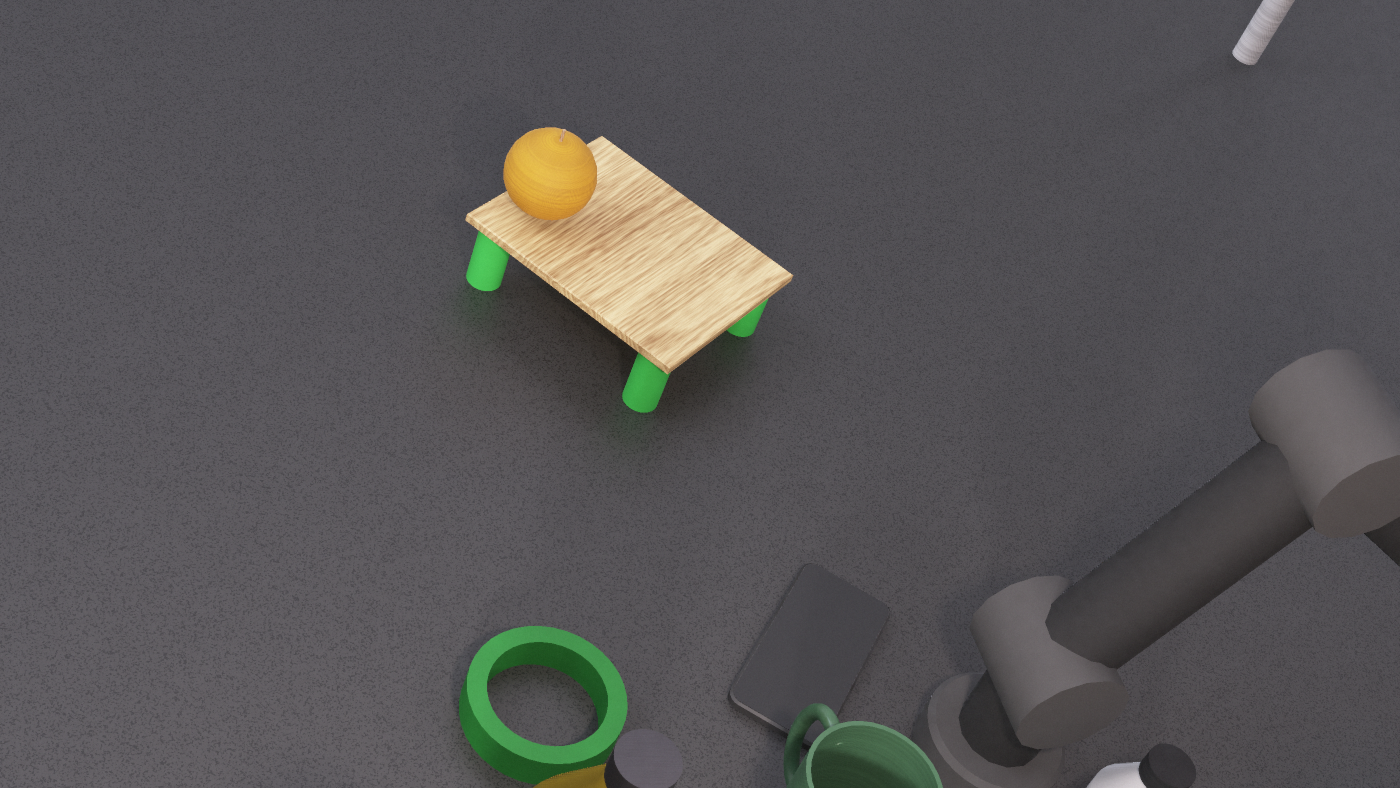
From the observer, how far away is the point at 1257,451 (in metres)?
1.081

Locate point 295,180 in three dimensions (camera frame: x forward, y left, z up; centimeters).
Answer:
(144.0, 30.8, 16.3)

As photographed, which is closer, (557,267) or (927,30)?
(557,267)

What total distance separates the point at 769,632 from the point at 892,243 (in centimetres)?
46.7

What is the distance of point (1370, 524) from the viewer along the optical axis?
106.9 centimetres

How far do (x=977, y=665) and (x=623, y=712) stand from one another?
0.918 feet

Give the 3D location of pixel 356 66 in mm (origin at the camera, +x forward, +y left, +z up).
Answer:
(1558, 283, 270)

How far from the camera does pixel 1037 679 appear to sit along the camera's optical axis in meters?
1.131

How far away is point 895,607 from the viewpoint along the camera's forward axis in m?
1.319

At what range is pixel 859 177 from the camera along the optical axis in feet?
5.446

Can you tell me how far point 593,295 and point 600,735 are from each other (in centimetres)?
35.2

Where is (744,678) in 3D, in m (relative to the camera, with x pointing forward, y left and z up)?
(1.226, -0.029, -0.185)

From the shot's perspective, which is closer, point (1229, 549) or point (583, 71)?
point (1229, 549)

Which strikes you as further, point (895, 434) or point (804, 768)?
point (895, 434)

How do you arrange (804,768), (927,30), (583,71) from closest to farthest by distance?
1. (804,768)
2. (583,71)
3. (927,30)

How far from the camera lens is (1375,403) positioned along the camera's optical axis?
1.046 m

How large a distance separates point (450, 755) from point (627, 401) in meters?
0.338

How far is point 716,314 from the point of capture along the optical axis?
54.48 inches

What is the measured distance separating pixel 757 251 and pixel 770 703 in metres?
0.386

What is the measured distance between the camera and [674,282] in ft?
4.576

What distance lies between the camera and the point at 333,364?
132.1 cm

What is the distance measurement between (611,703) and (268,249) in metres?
0.451

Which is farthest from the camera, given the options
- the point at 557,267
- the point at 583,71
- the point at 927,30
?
the point at 927,30
